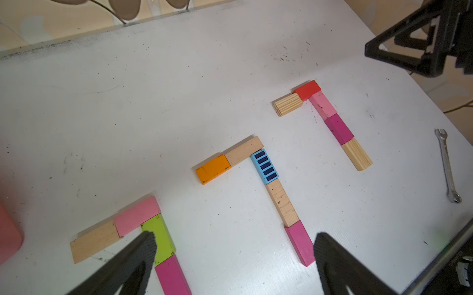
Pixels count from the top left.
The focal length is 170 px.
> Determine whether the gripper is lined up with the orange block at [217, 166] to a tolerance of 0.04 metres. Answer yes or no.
no
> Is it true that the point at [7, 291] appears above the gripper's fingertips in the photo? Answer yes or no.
No.
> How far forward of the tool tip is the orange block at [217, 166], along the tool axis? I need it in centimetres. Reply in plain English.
The gripper's remaining advance to be level with the orange block at [217, 166] is 18.3 centimetres.
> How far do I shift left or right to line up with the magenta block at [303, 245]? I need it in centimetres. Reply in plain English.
The lateral move that lines the hand up with the magenta block at [303, 245] is 10.9 centimetres right.
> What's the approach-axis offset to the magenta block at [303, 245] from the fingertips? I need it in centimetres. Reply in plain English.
Only counting the approach direction, the magenta block at [303, 245] is forward of the fingertip plane by 11.0 centimetres.
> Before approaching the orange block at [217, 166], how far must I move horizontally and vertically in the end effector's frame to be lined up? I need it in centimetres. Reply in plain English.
To line the gripper up with the orange block at [217, 166] in its own frame, it should move 3.3 centimetres left and 7.3 centimetres down.
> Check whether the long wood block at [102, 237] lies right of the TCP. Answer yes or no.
no
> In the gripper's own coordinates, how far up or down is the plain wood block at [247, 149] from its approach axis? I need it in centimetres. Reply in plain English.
The up/down move of the end effector in its own frame that lines it up with the plain wood block at [247, 149] is 5.5 centimetres down.
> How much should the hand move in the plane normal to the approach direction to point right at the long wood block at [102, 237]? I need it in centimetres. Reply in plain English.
The sideways and vertical offset from the gripper's axis to the long wood block at [102, 237] is 19.4 centimetres left and 13.0 centimetres down.
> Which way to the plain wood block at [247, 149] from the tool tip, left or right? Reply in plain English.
The plain wood block at [247, 149] is positioned to the gripper's right.
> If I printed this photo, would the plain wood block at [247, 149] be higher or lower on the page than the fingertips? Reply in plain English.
In the photo, the plain wood block at [247, 149] appears higher than the fingertips.
